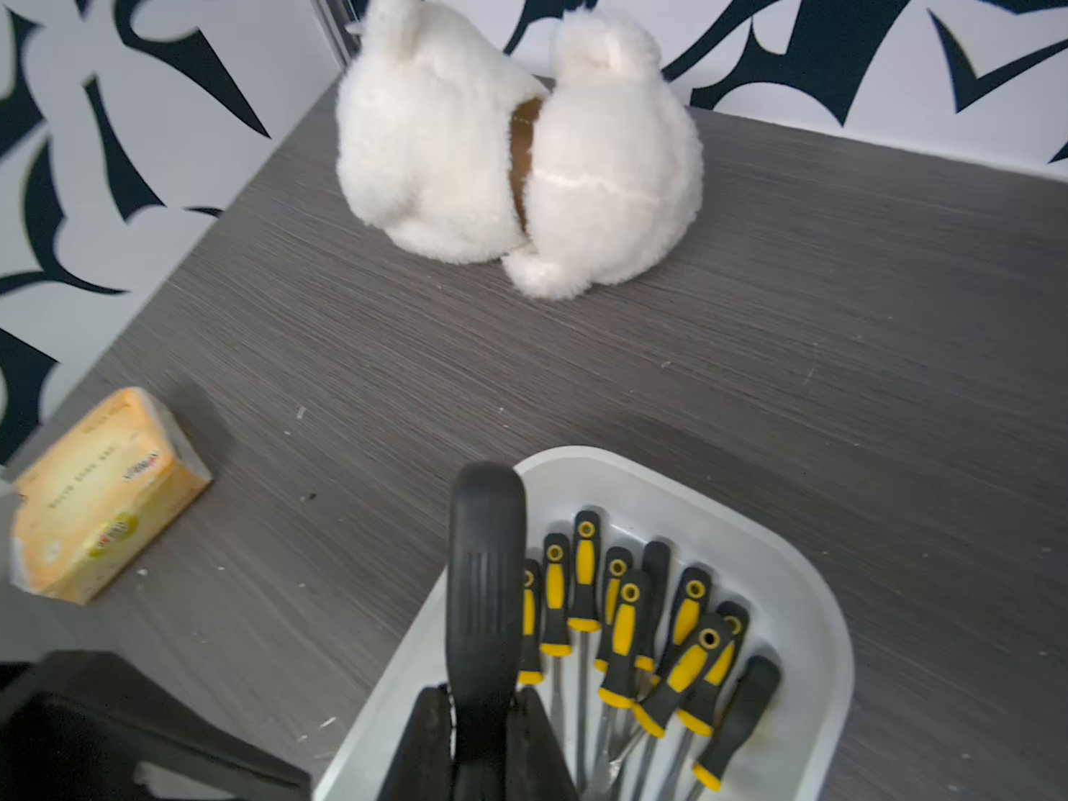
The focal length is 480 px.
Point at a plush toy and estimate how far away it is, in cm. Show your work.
Pixel: (491, 169)
Edges: (339, 141), (702, 161)
Apparent span = √((702 - 339)² + (161 - 141)²) = 364 px
Physical span ≈ 21.9 cm
Distance from the camera = focal length × physical span / apparent span = 480 × 21.9 / 364 = 28.9 cm
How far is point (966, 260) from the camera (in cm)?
30.3
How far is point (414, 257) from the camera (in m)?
0.417
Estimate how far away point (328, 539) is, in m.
0.339
